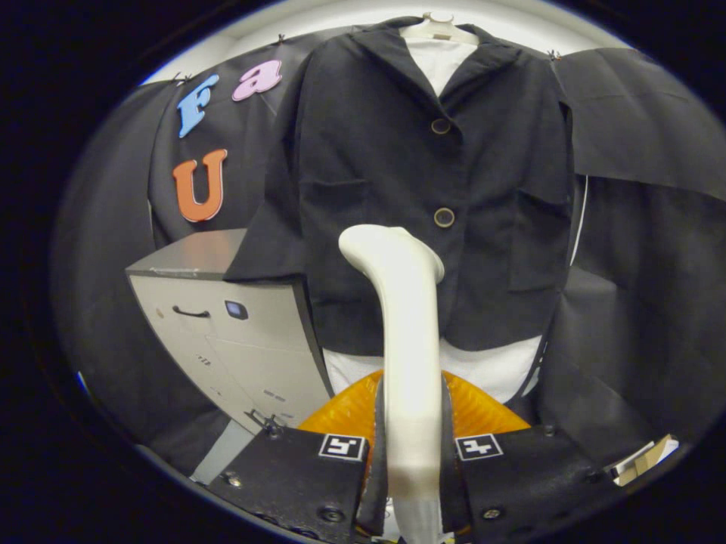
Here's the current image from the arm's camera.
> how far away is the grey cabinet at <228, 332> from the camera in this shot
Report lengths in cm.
38.5
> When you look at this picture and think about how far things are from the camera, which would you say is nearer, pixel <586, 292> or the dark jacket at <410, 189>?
dark jacket at <410, 189>
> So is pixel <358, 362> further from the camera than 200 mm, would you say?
Yes
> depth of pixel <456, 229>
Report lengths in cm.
24.4
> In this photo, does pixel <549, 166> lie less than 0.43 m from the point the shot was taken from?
Yes
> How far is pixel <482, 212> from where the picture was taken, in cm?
23.6
